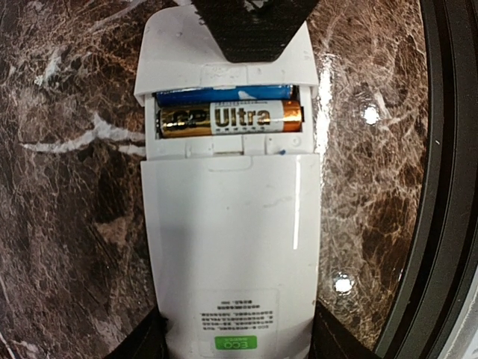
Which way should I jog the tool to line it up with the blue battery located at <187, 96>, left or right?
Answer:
Left, I think.
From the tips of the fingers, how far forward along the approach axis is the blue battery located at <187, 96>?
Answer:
It's 1.3cm.
